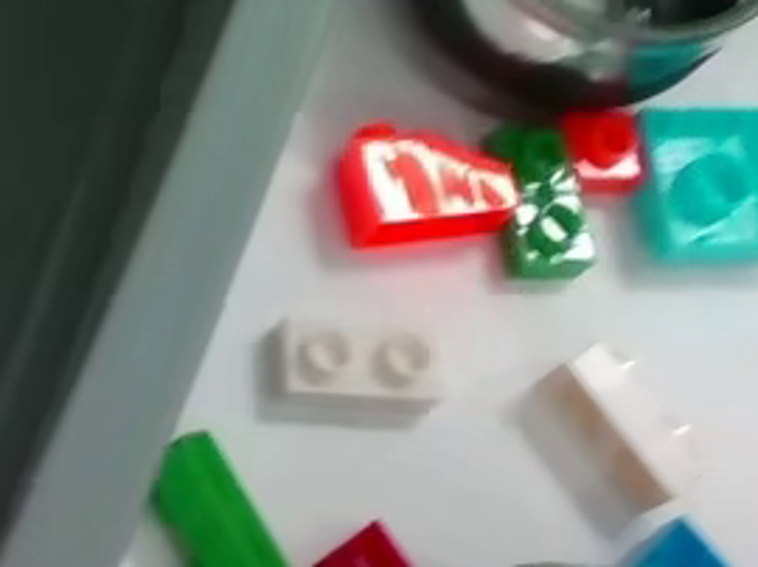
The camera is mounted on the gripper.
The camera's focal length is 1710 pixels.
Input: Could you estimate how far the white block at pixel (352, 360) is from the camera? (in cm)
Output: 32.9
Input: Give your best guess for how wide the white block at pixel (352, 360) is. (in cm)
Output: 1.5
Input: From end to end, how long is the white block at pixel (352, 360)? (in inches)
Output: 1.2
